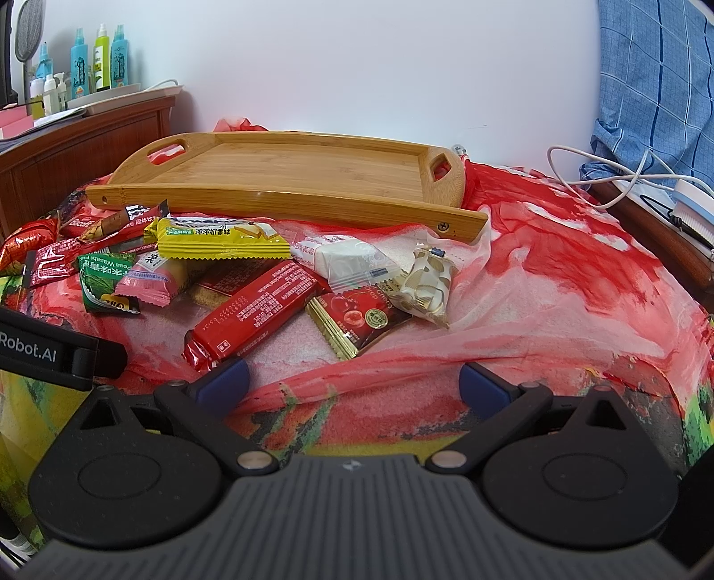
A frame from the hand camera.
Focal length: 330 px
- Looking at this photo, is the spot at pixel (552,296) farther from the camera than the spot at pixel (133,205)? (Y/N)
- N
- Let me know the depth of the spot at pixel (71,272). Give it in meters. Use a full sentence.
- The distance between the lens and the spot at pixel (71,272) is 0.189 m.
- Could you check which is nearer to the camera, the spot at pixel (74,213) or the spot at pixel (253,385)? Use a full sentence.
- Between the spot at pixel (253,385) and the spot at pixel (74,213), the nearer to the camera turns out to be the spot at pixel (253,385).
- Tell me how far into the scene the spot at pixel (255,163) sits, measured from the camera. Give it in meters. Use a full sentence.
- The camera sees the spot at pixel (255,163) at a depth of 0.363 m.
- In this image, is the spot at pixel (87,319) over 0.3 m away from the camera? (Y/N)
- N
